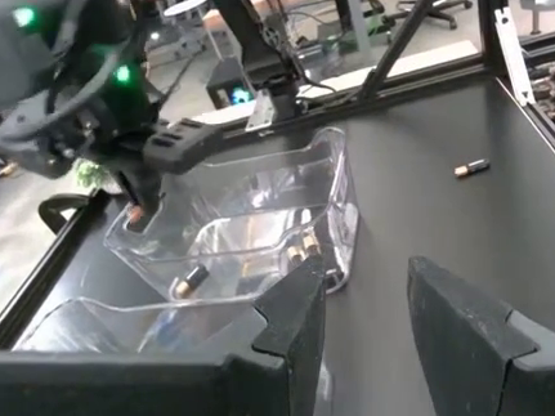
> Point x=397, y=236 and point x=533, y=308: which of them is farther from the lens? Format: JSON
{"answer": "point x=397, y=236"}
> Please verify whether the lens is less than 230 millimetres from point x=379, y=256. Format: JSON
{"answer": false}
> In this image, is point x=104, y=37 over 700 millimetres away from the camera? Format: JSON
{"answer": false}
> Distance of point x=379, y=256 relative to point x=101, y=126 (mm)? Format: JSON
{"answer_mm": 309}
